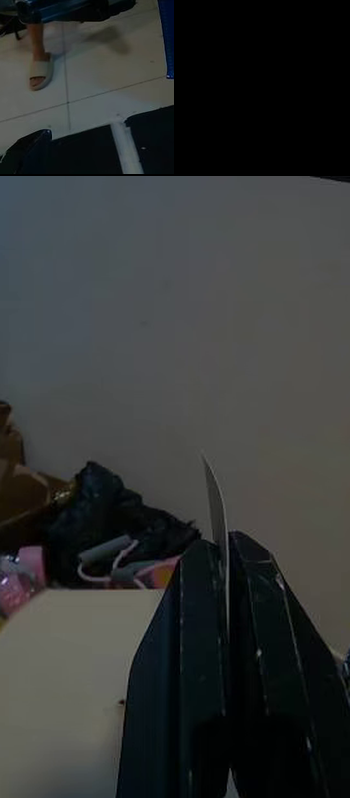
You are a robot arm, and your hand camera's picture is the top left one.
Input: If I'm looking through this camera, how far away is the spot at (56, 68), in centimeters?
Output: Maybe 135 cm.
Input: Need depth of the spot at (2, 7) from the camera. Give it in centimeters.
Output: Maybe 22 cm.
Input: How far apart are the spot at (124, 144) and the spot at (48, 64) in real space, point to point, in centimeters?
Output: I get 63 cm.
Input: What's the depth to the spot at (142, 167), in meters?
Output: Somewhere near 0.83 m.
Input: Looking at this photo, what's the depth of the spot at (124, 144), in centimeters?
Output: It's 90 cm away.
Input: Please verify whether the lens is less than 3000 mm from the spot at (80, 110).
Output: yes
